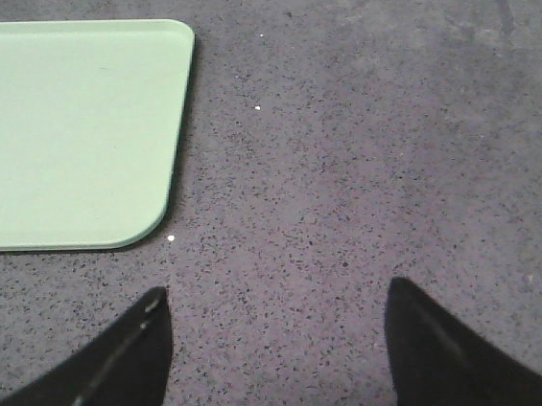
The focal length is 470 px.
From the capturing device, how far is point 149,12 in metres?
0.502

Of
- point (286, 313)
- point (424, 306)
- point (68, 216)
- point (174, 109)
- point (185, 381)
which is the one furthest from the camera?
point (174, 109)

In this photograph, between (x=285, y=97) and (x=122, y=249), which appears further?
(x=285, y=97)

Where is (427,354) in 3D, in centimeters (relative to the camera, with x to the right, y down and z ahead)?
(2.9, 2.8, 8.9)

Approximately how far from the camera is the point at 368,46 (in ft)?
1.482

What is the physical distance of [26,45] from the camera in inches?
18.23

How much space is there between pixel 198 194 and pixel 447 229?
0.175 metres

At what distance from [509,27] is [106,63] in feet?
1.290

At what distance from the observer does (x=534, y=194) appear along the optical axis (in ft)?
1.097

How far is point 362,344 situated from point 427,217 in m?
0.104

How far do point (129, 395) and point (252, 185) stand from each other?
0.876 feet

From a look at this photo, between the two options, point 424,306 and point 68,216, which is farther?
point 68,216

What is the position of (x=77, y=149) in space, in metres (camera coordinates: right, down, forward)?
(-0.152, -0.042, 0.372)

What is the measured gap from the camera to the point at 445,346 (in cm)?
8.3

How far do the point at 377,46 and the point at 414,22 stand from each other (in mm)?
59

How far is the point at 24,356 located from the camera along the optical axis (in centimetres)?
27.5

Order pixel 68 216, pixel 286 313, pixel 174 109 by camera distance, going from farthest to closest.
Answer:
pixel 174 109 → pixel 68 216 → pixel 286 313

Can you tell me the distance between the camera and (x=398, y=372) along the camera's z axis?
10.7 centimetres

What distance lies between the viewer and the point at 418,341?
9.3 centimetres

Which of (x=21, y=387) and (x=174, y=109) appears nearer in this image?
(x=21, y=387)

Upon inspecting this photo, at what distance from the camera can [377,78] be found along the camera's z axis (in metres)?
0.421

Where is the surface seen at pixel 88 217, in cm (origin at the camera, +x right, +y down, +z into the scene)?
(-12.6, 1.0, 33.1)
